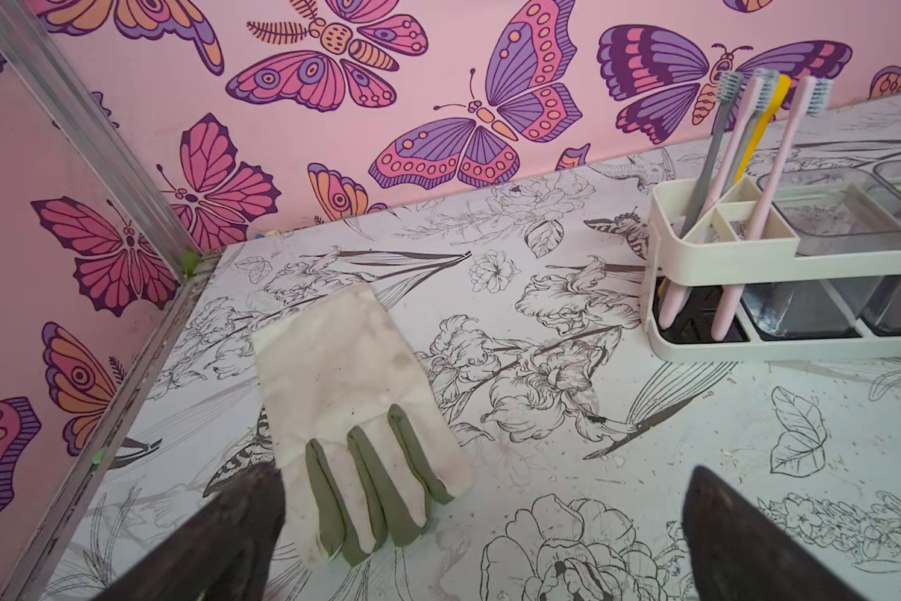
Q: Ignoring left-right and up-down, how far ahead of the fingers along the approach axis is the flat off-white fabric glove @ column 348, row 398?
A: Something like 0.19 meters.
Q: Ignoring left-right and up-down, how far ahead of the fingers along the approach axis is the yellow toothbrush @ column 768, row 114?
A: Something like 0.23 meters.
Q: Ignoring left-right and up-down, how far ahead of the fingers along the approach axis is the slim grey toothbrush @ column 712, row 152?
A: Something like 0.24 meters.
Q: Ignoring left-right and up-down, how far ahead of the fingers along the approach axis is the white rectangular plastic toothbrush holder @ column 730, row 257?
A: Something like 0.17 meters.
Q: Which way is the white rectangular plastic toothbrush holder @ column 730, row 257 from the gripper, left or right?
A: Right!
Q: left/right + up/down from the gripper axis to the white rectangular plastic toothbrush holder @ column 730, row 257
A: Go 0.16 meters right and 0.03 meters down.
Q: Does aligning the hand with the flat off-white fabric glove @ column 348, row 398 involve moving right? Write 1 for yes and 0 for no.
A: 0
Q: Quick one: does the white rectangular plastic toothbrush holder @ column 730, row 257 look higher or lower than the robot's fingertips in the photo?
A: The white rectangular plastic toothbrush holder @ column 730, row 257 is higher in the photo.
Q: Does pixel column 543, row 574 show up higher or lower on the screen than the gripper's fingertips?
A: In the shot, pixel column 543, row 574 appears lower than the gripper's fingertips.
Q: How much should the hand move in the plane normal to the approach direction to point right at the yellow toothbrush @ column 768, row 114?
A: In the end effector's frame, pointing the fingers straight at the yellow toothbrush @ column 768, row 114 calls for a shift of 0.20 meters right and 0.04 meters up.
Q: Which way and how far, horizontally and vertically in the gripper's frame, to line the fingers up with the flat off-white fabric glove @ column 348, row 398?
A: The gripper should go 0.11 meters left and 0.16 meters down.
